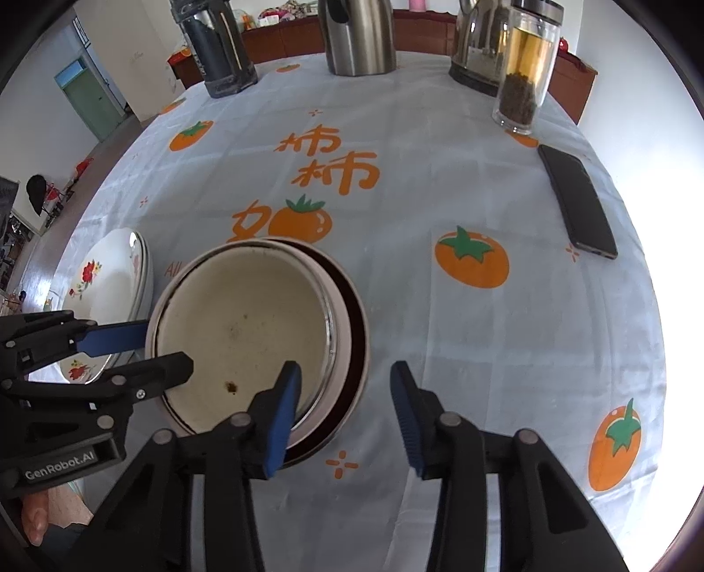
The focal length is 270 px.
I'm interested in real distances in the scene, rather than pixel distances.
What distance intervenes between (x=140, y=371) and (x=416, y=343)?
0.539 feet

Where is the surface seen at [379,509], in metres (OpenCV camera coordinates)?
(0.023, 0.135, 0.136)

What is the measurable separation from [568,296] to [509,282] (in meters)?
0.063

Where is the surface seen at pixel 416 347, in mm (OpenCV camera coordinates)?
(48, 31, 175)

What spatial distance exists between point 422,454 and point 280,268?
106 mm

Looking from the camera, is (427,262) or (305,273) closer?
(305,273)

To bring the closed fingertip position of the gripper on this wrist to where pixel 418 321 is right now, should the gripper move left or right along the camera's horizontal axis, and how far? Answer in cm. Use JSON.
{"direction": "right", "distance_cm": 5.0}

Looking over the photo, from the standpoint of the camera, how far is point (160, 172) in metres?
0.317

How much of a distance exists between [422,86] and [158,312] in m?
0.460

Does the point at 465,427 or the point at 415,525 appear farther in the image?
the point at 415,525

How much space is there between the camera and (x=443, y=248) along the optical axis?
0.658 ft

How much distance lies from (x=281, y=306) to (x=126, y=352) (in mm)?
155

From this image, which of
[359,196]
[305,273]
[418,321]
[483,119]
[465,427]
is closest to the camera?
[465,427]

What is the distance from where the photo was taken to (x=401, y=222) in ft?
0.703

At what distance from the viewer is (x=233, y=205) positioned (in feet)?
0.821

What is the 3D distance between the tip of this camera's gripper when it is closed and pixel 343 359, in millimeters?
21

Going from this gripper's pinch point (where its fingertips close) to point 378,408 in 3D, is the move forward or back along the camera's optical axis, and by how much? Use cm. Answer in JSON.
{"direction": "forward", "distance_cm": 3.4}

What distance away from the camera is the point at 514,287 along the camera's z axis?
181 millimetres

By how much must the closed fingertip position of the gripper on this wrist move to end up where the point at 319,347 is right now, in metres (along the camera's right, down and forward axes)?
(-0.014, -0.013, 0.004)

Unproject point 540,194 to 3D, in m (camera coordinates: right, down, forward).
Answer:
(0.208, -0.113, 0.213)

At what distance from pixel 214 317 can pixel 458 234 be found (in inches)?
7.56

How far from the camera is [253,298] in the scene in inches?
5.75

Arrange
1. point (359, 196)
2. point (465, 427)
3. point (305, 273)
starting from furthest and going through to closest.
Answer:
point (359, 196)
point (305, 273)
point (465, 427)

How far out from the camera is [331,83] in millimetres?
347

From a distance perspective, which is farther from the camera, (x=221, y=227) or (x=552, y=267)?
(x=221, y=227)

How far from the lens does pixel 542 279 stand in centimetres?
18.0

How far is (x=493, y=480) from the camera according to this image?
0.132 metres
